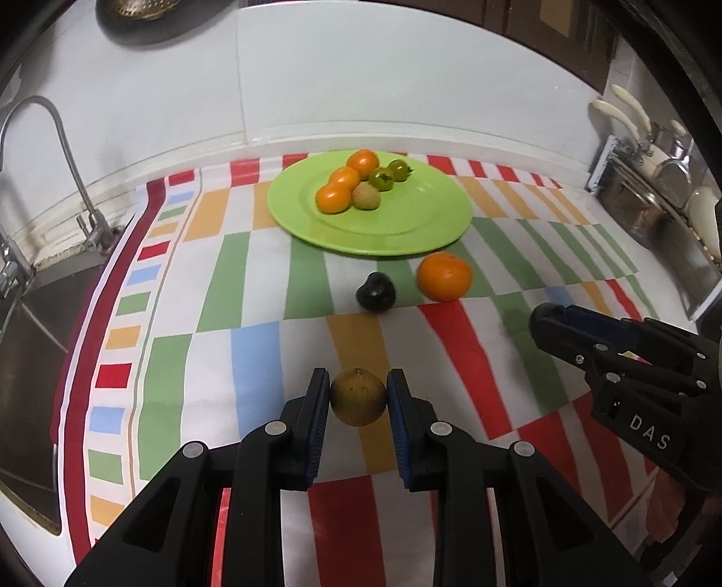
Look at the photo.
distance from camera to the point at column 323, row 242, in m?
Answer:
Close to 0.218 m.
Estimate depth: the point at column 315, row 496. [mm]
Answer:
Maybe 124 mm.
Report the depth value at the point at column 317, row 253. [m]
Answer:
0.235 m.
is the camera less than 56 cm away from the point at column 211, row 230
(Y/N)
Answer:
Y
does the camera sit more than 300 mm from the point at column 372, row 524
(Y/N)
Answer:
N
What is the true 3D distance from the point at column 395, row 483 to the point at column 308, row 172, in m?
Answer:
It comes to 0.323 m.
